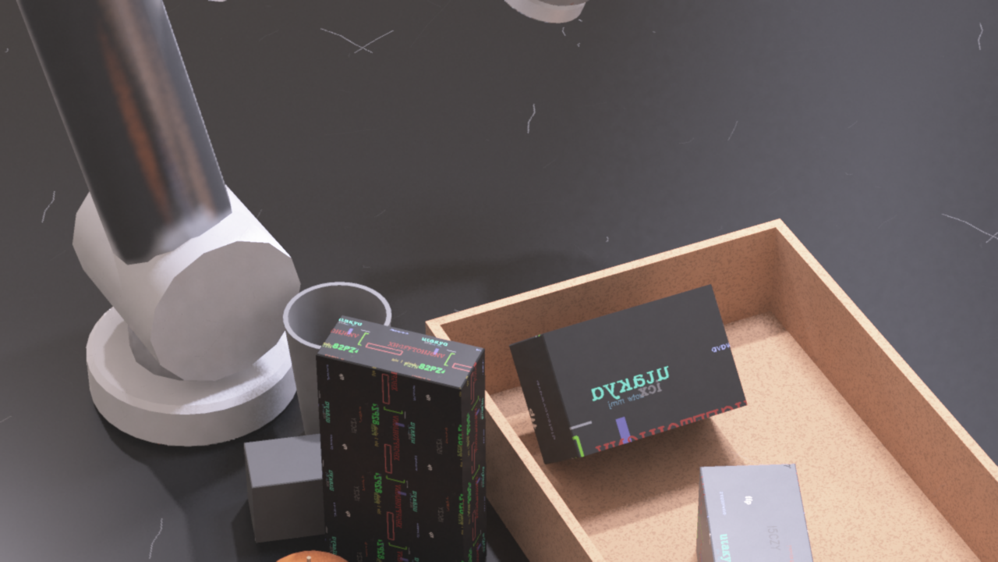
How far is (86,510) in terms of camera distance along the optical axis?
6.469 ft

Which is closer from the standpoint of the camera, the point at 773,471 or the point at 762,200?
the point at 773,471

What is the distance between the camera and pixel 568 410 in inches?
76.24

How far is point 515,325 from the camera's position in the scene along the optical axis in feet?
6.653

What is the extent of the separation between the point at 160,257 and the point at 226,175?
0.313m

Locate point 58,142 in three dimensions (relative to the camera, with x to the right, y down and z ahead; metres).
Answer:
(-0.325, -0.102, 2.286)

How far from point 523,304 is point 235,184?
0.316m

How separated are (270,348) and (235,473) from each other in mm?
84

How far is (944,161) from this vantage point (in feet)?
7.424

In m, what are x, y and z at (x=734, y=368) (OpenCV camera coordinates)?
(0.150, 0.056, 1.974)

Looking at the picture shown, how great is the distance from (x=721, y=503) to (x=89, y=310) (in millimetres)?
506

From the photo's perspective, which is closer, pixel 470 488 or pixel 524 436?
pixel 470 488

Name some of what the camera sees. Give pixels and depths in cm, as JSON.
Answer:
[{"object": "box", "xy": [401, 445], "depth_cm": 184.8}]

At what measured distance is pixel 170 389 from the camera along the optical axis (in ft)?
6.598

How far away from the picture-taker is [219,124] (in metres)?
2.303

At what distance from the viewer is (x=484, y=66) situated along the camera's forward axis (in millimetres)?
2360

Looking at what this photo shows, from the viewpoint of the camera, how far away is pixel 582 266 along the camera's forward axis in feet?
7.109

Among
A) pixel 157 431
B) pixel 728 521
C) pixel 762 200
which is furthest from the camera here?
pixel 762 200
